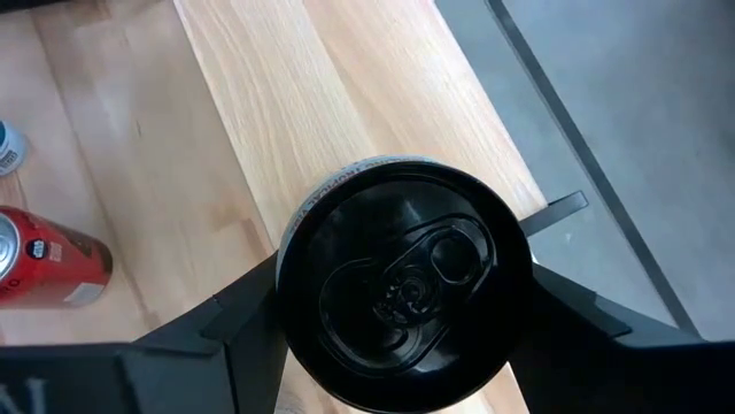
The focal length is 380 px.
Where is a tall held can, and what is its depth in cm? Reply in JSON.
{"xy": [391, 292], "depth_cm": 7.5}
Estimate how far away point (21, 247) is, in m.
0.225
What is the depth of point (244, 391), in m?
0.067
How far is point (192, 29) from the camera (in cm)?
26.0
